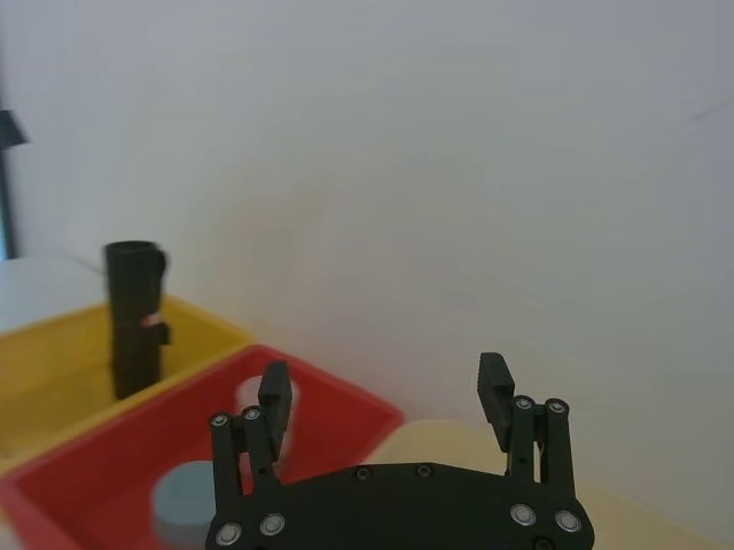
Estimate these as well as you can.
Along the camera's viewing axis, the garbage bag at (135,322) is 42.5 centimeters out.
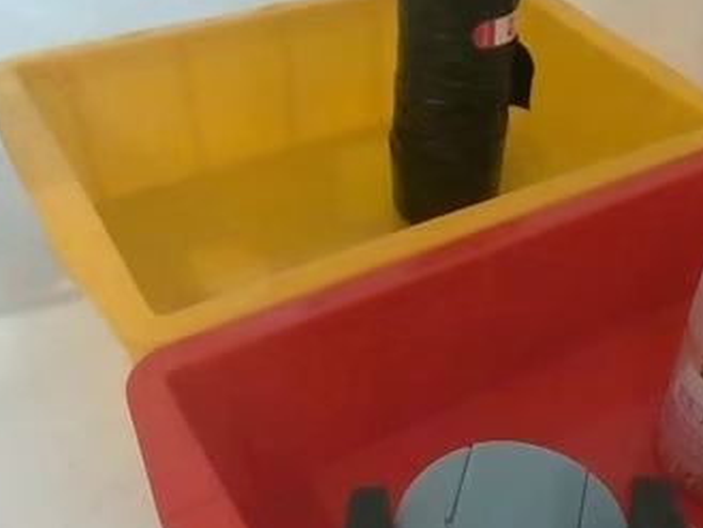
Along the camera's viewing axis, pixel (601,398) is 29.4 centimeters out.
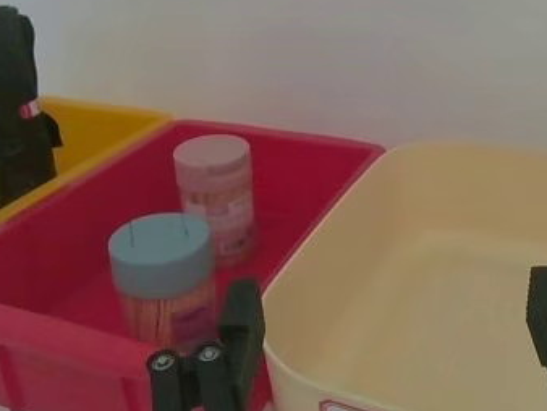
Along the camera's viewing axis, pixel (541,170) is 39.9 centimeters out.
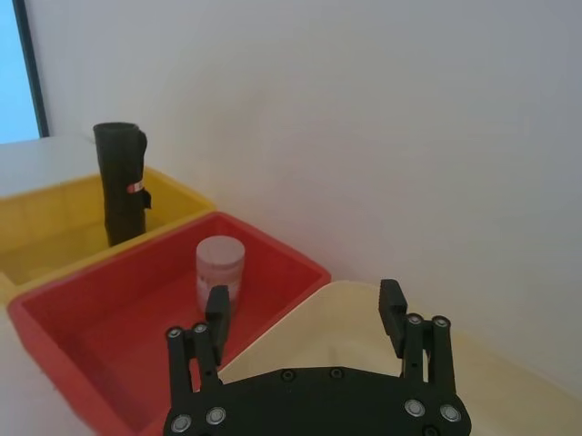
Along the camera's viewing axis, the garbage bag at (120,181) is 41.6 centimeters out.
